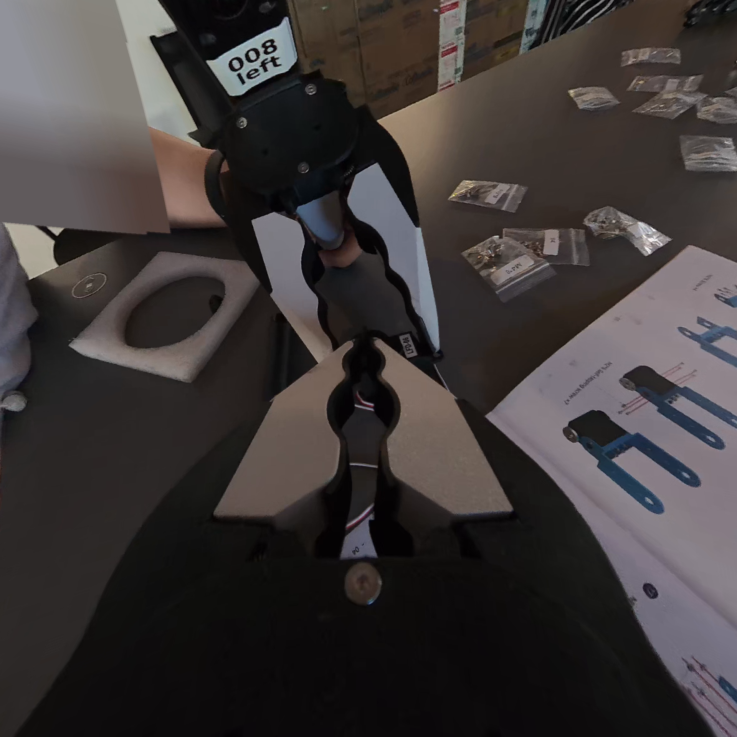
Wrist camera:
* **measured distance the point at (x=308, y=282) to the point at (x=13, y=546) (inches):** 9.0
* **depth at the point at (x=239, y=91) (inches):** 6.1
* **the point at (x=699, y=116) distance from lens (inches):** 12.1
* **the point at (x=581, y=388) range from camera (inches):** 6.7
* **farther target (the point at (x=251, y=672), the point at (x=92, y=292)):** point at (x=92, y=292)
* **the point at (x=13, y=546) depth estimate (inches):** 7.0
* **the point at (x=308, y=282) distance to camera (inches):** 6.5
